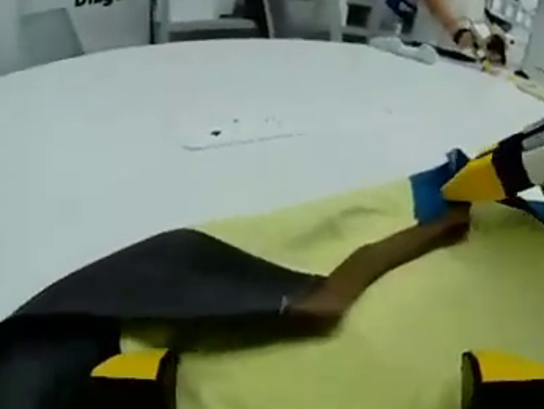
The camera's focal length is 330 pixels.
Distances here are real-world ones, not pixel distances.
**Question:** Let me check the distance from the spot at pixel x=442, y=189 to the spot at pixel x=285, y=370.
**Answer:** 177 millimeters

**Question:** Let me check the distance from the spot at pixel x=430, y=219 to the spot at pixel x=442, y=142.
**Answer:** 182 millimeters

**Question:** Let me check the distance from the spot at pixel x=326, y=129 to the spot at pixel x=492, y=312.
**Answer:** 241 millimeters

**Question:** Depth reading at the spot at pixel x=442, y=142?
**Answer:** 343 millimeters

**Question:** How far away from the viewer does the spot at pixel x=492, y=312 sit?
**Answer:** 145 millimeters

